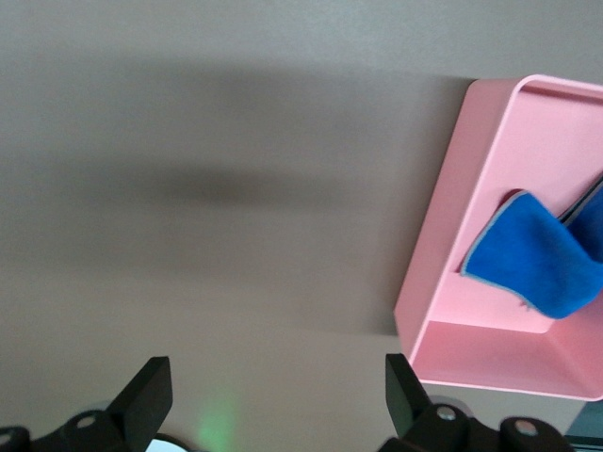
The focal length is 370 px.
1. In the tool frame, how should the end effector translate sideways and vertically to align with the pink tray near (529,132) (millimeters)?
Right 249 millimeters, then up 134 millimeters.
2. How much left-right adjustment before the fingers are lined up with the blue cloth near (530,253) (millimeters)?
Right 276 millimeters.
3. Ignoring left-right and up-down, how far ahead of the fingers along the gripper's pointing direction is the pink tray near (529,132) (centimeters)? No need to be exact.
About 23 centimeters.
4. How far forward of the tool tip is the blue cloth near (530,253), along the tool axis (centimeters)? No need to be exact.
About 25 centimeters.
